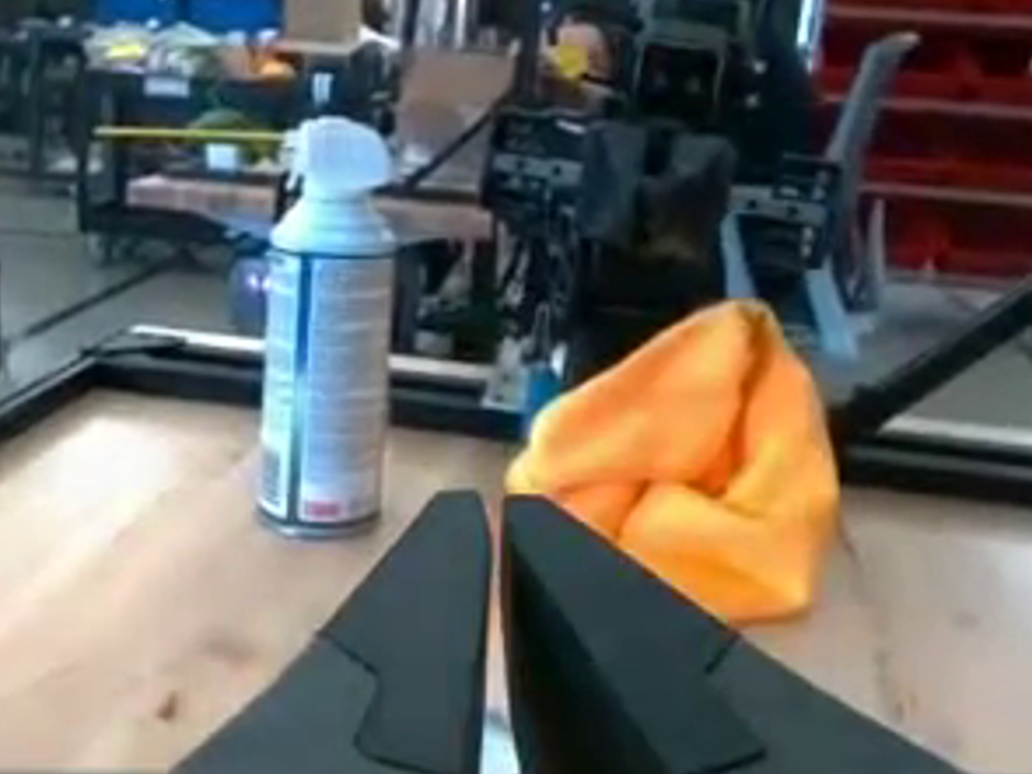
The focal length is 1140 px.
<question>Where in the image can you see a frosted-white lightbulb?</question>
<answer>The camera can't see the frosted-white lightbulb from here.</answer>
